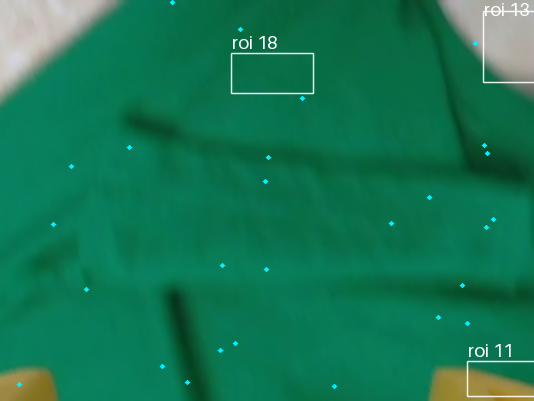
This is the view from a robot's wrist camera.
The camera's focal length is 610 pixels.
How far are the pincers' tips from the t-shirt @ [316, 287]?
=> 14.6 cm.
